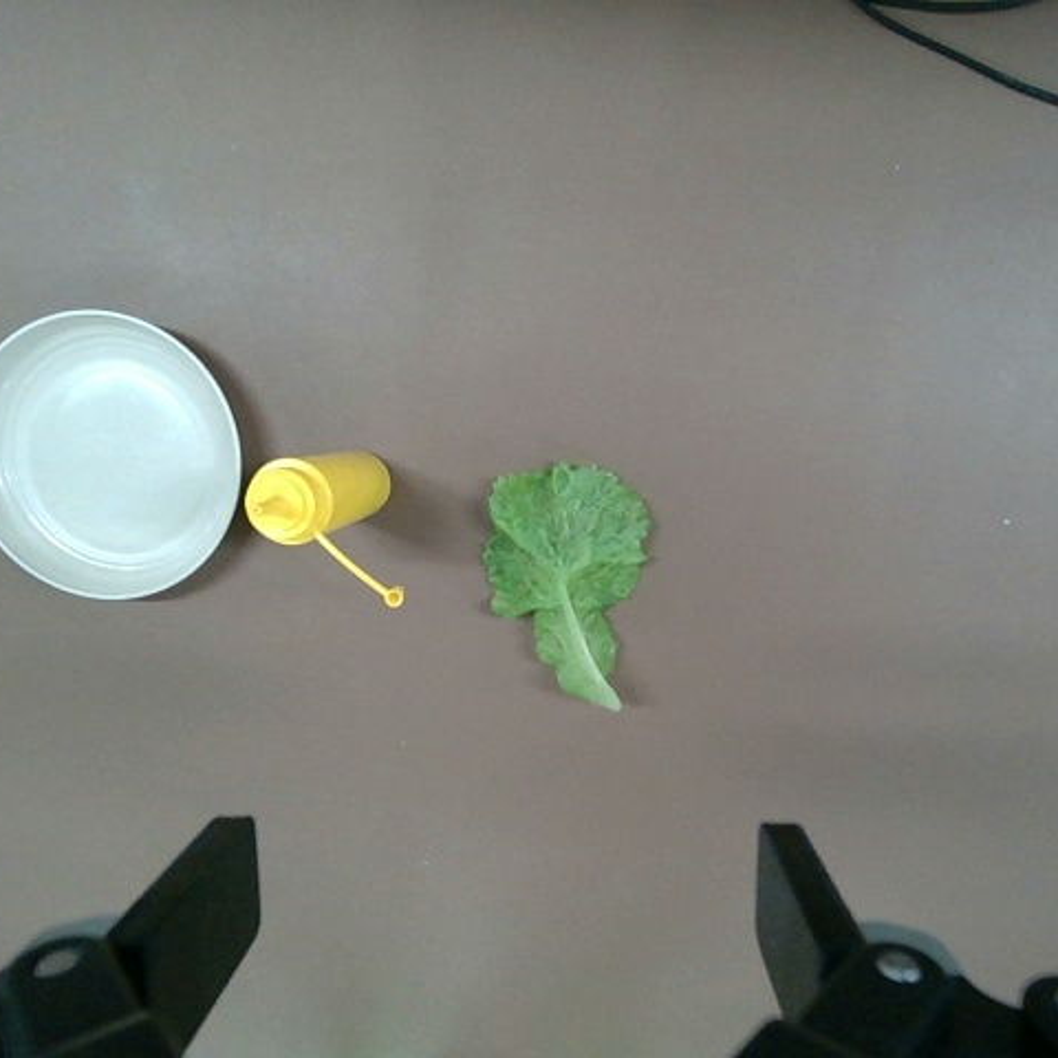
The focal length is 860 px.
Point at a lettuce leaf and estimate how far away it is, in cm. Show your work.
Pixel: (567, 552)
Edges: (549, 666), (576, 465)
Span in pixels = √((576 - 549)² + (666 - 465)²) = 203 px
True span ≈ 14.1 cm
Distance = focal length × true span / span in pixels = 860 × 14.1 / 203 = 59.7 cm
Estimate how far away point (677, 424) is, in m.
0.591
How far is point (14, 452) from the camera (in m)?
0.599
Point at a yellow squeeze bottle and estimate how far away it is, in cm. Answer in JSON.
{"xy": [318, 497], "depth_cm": 47.6}
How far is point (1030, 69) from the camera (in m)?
0.546
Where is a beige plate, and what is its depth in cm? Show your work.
Pixel: (100, 452)
Edges: (5, 551), (197, 359)
Span in pixels = √((197 - 5)² + (551 - 359)²) = 272 px
True span ≈ 19.7 cm
Distance = focal length × true span / span in pixels = 860 × 19.7 / 272 = 62.3 cm
